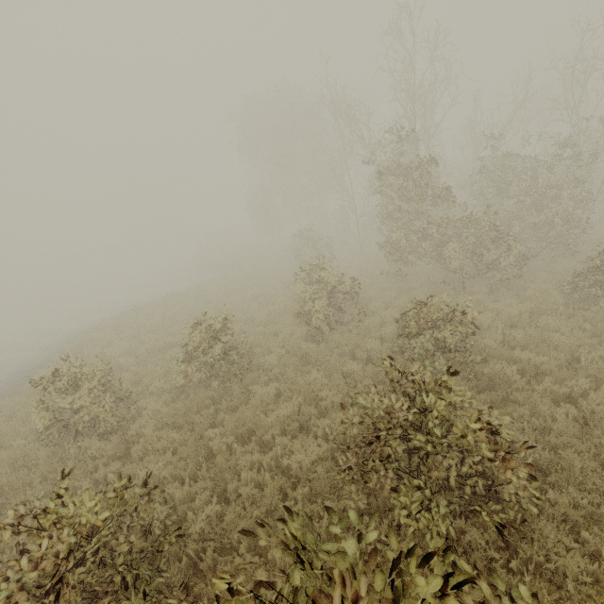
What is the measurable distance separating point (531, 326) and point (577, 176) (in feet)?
26.8

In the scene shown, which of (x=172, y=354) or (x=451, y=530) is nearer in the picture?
(x=451, y=530)

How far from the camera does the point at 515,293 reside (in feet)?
37.6

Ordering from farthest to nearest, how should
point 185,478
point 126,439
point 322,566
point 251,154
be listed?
1. point 251,154
2. point 126,439
3. point 185,478
4. point 322,566

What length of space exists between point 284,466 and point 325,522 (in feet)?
5.18

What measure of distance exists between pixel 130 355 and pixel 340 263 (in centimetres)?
1189

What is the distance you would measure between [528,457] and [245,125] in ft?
110

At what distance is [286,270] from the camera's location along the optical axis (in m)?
20.1

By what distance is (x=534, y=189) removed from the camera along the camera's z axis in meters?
13.7

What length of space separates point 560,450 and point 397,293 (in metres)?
8.63

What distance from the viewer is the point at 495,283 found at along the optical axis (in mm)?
11680

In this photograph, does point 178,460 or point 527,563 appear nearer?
point 527,563

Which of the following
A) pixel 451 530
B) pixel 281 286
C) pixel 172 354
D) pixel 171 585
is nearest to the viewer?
pixel 451 530

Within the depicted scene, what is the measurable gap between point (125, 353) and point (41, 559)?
31.5 ft

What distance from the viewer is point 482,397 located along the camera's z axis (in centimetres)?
630

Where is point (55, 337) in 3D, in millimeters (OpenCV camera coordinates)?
(-13394, 1921, 16391)

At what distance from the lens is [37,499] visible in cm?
330

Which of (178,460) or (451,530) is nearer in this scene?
(451,530)

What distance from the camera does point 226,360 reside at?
8352mm

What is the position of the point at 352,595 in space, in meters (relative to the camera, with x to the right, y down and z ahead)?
(0.26, 1.51, 1.55)

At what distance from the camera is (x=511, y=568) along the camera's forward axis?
3822mm

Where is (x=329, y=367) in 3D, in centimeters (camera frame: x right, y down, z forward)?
(77, 181, 834)
